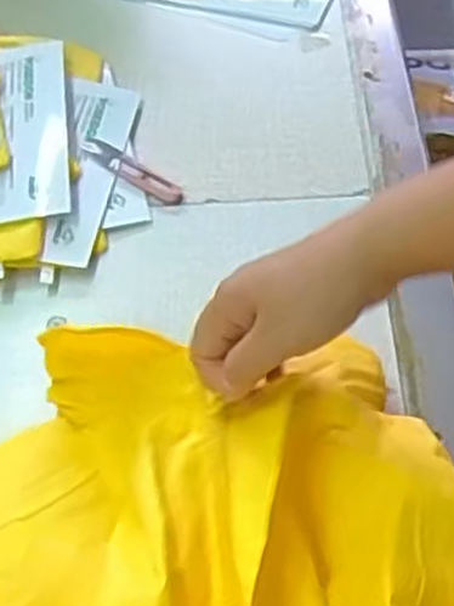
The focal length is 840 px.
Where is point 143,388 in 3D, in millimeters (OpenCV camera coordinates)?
(-48, 49, 479)

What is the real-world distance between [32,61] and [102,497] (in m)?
0.462

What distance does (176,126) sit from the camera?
2.450 feet

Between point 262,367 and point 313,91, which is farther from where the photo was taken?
point 313,91

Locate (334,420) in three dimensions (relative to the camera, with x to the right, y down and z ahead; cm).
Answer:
(6.1, 6.7, 47.6)

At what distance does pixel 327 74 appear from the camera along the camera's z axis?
790 millimetres

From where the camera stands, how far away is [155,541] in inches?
15.60

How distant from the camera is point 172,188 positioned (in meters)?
0.697

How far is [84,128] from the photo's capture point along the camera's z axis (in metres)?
0.732

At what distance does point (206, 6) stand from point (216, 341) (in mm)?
522

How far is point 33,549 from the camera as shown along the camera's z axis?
407 mm

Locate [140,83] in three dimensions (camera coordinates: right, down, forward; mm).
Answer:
(-82, -207, 786)

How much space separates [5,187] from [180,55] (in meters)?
0.244

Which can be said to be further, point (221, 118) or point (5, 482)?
point (221, 118)

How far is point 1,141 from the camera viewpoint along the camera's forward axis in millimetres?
696

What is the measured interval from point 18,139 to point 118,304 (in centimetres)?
17.8

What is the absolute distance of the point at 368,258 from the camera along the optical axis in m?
0.399

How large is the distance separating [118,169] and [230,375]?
1.071 ft

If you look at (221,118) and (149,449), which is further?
(221,118)

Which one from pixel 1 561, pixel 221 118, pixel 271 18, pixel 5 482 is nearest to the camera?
pixel 1 561

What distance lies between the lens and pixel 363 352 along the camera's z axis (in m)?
0.551

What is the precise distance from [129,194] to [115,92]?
128mm

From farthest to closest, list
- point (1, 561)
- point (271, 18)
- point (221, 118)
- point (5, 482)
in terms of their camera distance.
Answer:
point (271, 18) → point (221, 118) → point (5, 482) → point (1, 561)
